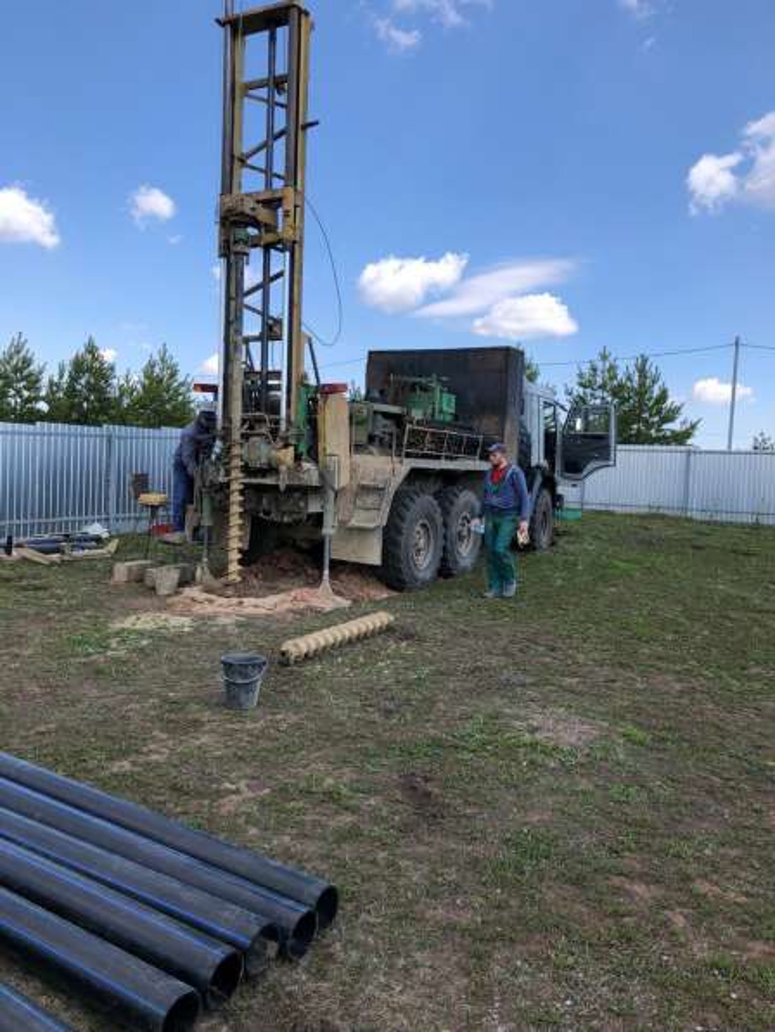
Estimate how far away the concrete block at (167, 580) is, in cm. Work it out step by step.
Edge pixels: (167, 565), (167, 596)
True span ≈ 31.5 cm
Apparent span = 596 − 565 = 31 px
Focal length ≈ 810 px
Depth = focal length × true span ÷ apparent span = 810 × 31.5 ÷ 31 = 823.1 cm
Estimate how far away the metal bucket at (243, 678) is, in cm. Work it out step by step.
Edge pixels: (243, 652), (243, 711)
True span ≈ 36.2 cm
Apparent span = 711 − 652 = 59 px
Depth = focal length × true span ÷ apparent span = 810 × 36.2 ÷ 59 = 497.0 cm
